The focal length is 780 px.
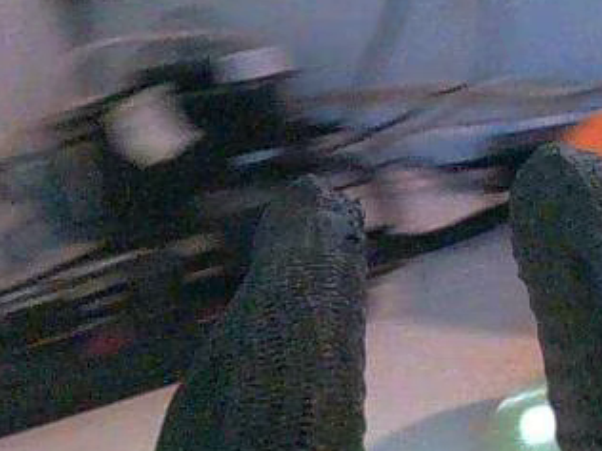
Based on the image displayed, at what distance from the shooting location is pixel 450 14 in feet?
1.938

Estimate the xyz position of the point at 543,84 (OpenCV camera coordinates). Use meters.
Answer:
(0.191, -0.109, 0.579)

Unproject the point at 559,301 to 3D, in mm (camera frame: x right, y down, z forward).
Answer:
(28, 8, 81)

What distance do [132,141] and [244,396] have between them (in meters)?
0.487

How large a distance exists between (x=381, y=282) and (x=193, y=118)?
20.0 cm

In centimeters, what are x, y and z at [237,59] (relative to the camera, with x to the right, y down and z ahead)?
(-4.9, -12.6, 58.4)

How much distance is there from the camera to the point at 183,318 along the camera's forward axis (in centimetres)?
39.1

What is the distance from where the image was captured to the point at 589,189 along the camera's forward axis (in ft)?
0.276

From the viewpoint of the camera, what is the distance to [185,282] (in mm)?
401

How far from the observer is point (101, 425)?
36.6cm

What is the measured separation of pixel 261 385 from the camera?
0.216 ft

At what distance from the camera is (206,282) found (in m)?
0.400

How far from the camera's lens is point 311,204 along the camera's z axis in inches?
3.71

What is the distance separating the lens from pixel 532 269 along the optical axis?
93 mm

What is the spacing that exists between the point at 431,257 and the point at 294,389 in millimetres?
410
